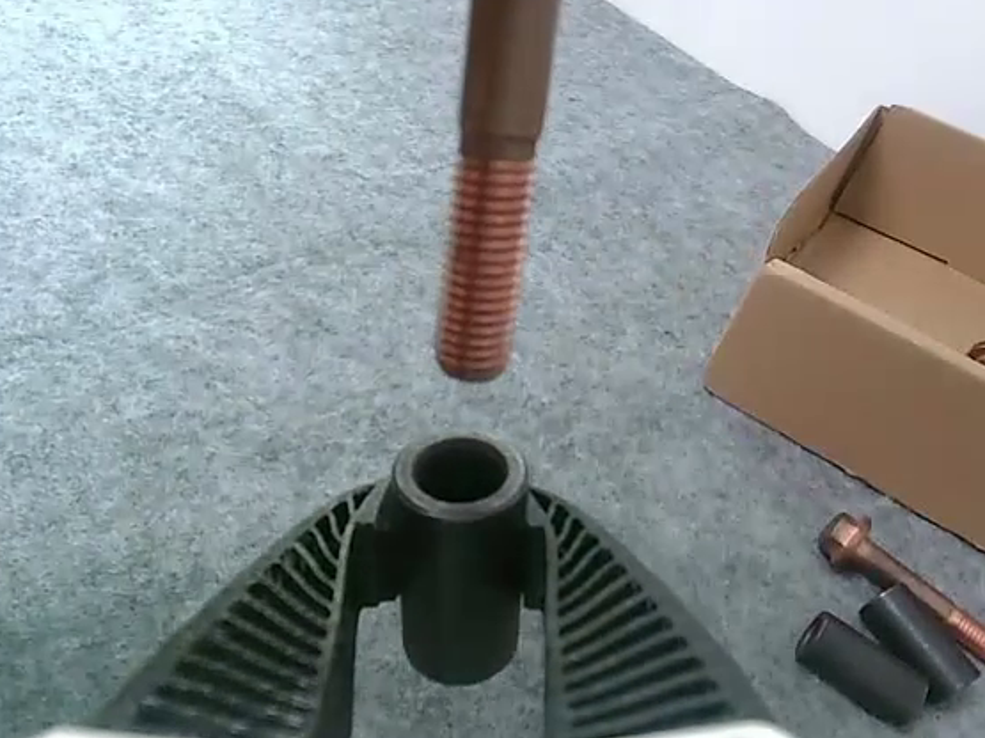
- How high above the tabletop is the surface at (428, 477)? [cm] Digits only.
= 13.0
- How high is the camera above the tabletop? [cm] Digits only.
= 23.0
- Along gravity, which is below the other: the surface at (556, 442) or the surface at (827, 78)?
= surface at (556, 442)
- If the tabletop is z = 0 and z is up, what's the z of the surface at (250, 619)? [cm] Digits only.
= 13.7
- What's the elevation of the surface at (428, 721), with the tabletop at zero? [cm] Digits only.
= 0.0
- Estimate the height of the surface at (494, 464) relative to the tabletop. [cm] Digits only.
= 13.4
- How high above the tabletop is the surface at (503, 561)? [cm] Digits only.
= 12.6
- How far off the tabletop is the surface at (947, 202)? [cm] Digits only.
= 3.2
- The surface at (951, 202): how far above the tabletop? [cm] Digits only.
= 3.3
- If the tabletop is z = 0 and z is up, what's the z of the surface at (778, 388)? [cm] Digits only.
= 2.0
